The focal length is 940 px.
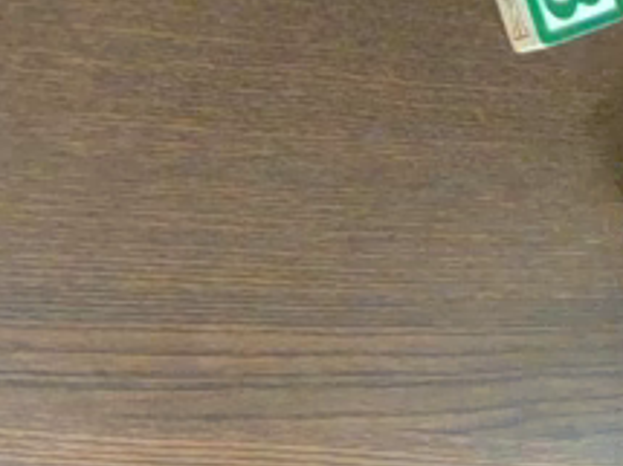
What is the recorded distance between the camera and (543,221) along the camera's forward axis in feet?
1.041

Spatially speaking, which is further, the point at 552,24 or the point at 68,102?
the point at 68,102

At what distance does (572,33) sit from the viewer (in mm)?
280

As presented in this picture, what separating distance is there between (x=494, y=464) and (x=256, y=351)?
89 millimetres

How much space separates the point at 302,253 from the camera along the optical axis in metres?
0.315

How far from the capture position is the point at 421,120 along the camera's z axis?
0.311 metres

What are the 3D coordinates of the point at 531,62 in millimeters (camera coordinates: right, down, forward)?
(74, -58, 310)

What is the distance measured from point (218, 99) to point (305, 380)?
0.097 m

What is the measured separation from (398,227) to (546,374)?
0.072 metres

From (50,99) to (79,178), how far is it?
27 millimetres

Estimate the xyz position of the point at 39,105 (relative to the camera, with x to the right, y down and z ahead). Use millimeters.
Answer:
(-88, -42, 305)

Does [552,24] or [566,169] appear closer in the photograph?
[552,24]

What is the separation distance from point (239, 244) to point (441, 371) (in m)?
0.080

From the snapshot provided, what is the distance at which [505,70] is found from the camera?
1.018ft

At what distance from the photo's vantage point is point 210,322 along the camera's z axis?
316mm

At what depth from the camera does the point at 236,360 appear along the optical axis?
31.8 centimetres

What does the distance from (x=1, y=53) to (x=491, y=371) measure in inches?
7.60

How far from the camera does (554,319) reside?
321mm

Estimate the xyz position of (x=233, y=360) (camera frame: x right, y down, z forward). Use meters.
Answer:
(-0.026, 0.041, 0.318)

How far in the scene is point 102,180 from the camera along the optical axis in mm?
309
